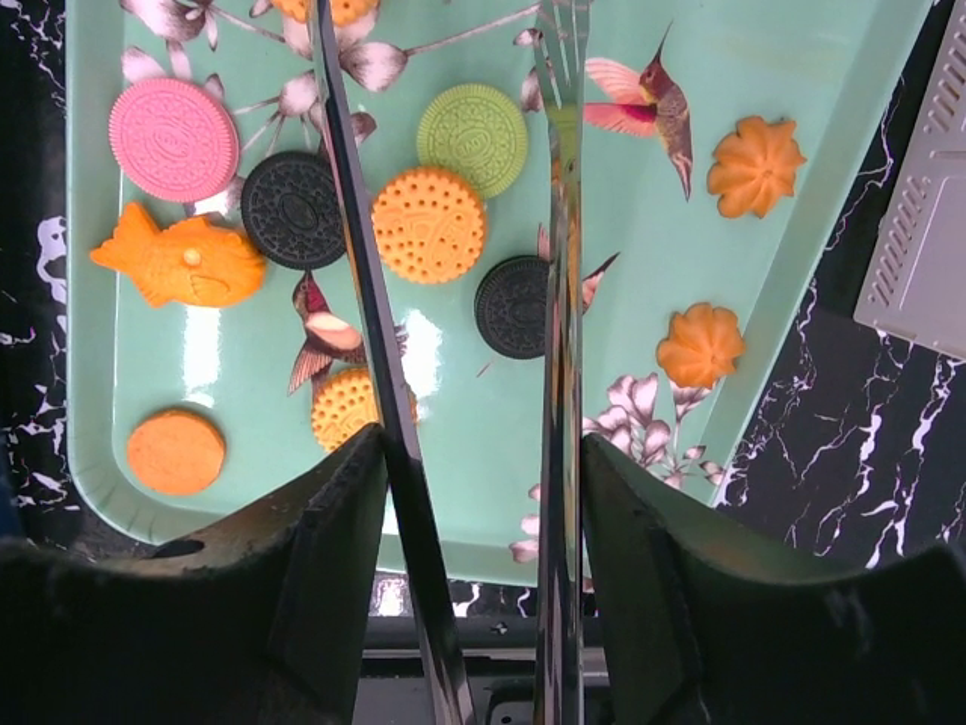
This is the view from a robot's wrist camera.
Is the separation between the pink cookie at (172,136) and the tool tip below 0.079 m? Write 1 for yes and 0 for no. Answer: 0
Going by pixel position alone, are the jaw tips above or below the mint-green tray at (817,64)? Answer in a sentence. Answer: The jaw tips appear below the mint-green tray at (817,64) in the frame.
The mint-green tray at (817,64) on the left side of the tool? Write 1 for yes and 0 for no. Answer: 0
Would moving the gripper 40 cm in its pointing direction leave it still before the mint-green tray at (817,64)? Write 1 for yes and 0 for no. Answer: 0
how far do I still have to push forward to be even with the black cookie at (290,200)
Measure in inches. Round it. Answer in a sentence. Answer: Only counting the approach direction, the black cookie at (290,200) is forward of the fingertip plane by 5 in.
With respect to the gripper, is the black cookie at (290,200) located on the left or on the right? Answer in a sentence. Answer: The black cookie at (290,200) lies to the gripper's left.
